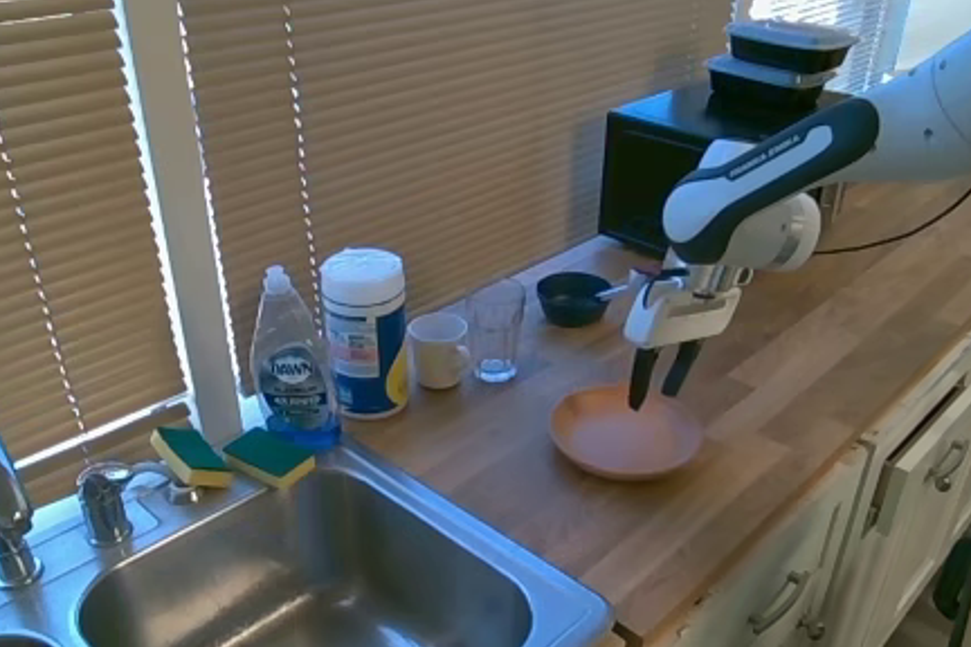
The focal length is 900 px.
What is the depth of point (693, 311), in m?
1.115
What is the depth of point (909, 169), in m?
0.797
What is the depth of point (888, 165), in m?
0.798
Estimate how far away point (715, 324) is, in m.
1.166
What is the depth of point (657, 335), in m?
1.075
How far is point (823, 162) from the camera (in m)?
0.815
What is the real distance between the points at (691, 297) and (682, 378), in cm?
14.2
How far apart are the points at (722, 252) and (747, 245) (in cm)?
2.8
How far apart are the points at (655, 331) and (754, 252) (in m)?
0.159
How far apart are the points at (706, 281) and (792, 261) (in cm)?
11.1
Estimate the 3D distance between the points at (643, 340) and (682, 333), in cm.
8.1
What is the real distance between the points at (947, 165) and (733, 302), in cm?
40.1
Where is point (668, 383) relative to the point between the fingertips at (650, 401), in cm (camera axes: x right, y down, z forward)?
3.0, -2.3, 2.4
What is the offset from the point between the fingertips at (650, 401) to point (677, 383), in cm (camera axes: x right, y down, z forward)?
3.9, -2.3, 1.4
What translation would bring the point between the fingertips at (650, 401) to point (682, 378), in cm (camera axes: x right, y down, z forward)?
4.3, -2.9, 0.8
